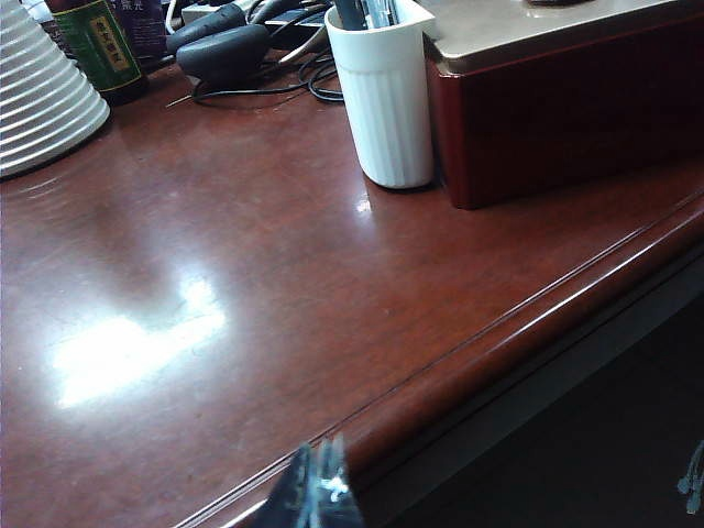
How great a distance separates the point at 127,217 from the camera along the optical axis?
0.385 m

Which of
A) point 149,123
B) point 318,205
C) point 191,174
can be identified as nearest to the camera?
point 318,205

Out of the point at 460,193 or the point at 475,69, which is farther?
the point at 460,193

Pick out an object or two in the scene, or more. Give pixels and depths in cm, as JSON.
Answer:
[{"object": "holder", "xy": [387, 99], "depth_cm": 28.1}, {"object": "box", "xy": [572, 105], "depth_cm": 26.1}]

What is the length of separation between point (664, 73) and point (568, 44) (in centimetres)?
5.7

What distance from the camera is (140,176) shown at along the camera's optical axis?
1.429ft

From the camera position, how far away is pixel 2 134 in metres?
0.462

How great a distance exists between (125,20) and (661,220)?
627 mm

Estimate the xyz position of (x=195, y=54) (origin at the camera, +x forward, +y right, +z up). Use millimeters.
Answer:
(500, -162, 207)

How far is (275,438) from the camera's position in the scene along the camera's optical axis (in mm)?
209

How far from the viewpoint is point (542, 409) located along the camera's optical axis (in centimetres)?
24.2

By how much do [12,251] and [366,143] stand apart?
28.8cm

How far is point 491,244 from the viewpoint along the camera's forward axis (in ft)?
0.883

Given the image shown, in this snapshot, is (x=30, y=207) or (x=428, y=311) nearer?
(x=428, y=311)

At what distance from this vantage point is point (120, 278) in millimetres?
325

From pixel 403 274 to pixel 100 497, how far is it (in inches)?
6.69

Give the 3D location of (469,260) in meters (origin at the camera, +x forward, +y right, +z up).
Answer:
(0.264, 0.059, 0.001)

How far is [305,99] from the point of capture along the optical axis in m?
0.485
